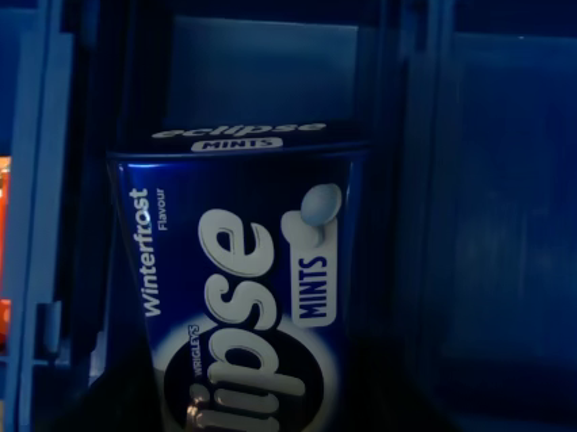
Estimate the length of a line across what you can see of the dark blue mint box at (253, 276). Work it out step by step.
Real size ≈ 3.3 cm
Edges: (137, 276), (351, 276)
Size in the image = 351 - 137 = 214 px
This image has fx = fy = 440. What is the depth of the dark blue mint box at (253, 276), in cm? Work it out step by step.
Distance from the camera = focal length · real size / size in the image = 440 · 3.3 / 214 = 6.8 cm
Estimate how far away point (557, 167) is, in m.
0.182
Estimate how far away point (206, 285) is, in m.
0.069
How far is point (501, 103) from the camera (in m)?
0.182
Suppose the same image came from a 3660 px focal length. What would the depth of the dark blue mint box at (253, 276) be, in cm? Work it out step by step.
Distance from the camera = focal length · real size / size in the image = 3660 · 3.3 / 214 = 56.4 cm
